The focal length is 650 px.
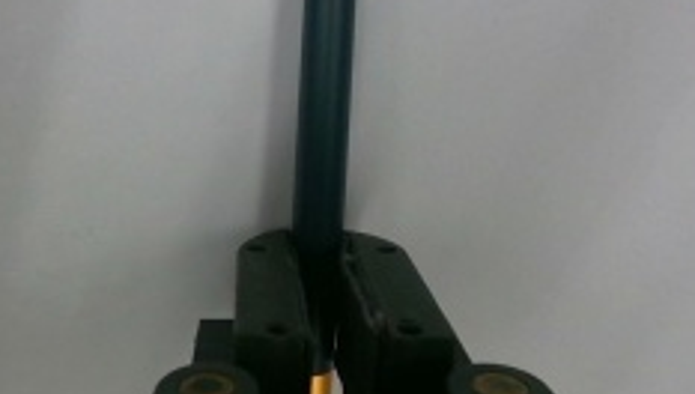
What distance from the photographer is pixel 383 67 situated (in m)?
0.098

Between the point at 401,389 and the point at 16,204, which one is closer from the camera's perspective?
the point at 401,389

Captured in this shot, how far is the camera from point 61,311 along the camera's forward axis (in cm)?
10.6

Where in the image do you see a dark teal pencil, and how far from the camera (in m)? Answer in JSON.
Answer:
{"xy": [326, 70], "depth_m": 0.087}

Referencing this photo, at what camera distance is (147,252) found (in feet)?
0.341

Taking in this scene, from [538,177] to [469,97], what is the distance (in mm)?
19

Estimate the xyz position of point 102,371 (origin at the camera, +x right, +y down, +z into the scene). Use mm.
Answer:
(-45, 32, 112)

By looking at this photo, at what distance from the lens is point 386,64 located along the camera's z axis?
0.098 meters

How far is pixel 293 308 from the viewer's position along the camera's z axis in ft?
0.240

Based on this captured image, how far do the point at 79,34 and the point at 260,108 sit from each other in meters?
0.028

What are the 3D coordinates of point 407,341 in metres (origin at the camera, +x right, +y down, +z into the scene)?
(0.006, 0.016, 0.070)

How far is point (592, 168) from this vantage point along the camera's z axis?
0.111 m

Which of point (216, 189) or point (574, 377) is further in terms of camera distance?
point (574, 377)

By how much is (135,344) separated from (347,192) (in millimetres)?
48

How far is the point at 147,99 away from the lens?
0.094m

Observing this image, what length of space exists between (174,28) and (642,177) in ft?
0.258

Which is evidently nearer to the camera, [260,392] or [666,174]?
[260,392]

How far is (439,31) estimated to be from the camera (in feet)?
0.320
